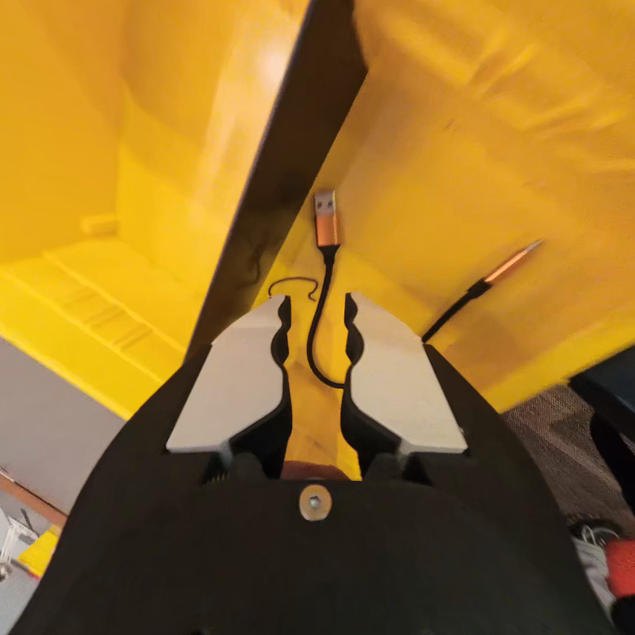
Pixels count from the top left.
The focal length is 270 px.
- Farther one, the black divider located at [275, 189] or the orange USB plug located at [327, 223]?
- the orange USB plug
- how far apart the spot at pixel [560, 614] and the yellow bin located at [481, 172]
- 6.1 inches
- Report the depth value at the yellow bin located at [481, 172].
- 5.2 inches
